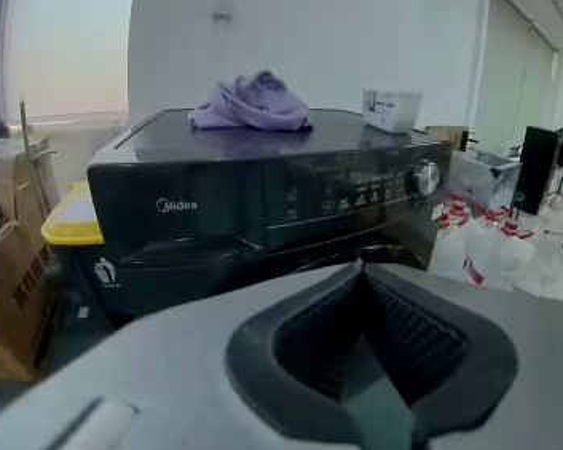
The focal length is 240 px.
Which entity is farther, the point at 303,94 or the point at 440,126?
the point at 440,126

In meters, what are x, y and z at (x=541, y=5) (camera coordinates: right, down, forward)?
(2.818, -2.318, 0.872)

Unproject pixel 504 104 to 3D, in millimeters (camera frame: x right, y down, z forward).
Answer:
(2378, -1180, 1629)

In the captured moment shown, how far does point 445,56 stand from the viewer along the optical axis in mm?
1062

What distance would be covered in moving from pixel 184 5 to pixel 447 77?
5.310 feet

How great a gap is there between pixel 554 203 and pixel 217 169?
12.163 feet

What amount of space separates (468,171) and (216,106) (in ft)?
5.222

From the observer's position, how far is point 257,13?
2.516 ft

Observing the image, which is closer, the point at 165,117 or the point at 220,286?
the point at 220,286

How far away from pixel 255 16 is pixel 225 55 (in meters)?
0.206

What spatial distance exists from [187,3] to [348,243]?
1.030 m

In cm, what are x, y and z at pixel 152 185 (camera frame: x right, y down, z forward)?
(-14.5, -3.6, 27.1)

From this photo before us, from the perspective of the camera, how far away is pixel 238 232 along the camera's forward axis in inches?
12.74

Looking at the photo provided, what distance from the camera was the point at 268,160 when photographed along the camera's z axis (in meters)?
0.280

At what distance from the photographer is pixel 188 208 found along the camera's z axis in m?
0.294

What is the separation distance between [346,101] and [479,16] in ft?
4.625

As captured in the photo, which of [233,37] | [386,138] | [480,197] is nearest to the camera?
[386,138]

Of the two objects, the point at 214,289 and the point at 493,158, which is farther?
the point at 493,158

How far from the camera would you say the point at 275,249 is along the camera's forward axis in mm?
351

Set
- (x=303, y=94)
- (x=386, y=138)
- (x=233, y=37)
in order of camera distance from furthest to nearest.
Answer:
(x=303, y=94), (x=233, y=37), (x=386, y=138)

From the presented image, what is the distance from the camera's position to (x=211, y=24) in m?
0.763

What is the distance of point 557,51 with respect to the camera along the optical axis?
146.6 cm

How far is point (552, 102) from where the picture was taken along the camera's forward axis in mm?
1976
